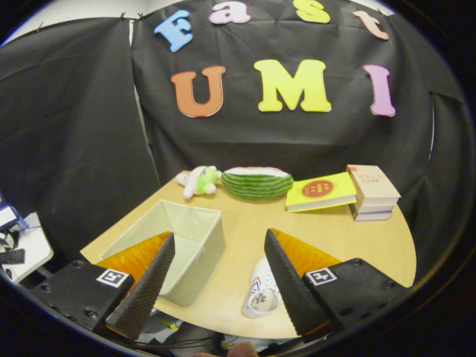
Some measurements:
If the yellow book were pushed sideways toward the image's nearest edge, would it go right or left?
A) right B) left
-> A) right
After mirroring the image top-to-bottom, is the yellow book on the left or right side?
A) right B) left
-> A) right
